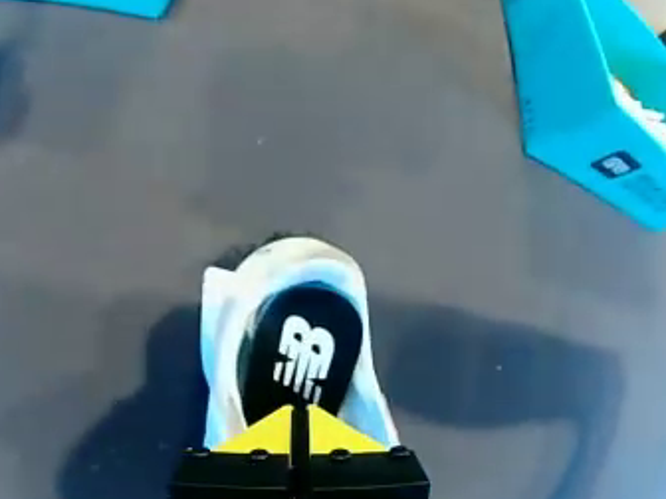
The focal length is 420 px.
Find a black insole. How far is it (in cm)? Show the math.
Position in the image: (306, 333)
Edges: (250, 345), (352, 372)
Apparent size = √((352 - 250)² + (372 - 345)²) = 106 px
Actual size ≈ 5.8 cm
Distance = focal length · actual size / apparent size = 420 · 5.8 / 106 = 23.0 cm
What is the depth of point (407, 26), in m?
0.404
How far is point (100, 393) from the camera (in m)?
0.252
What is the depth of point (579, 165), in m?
0.413
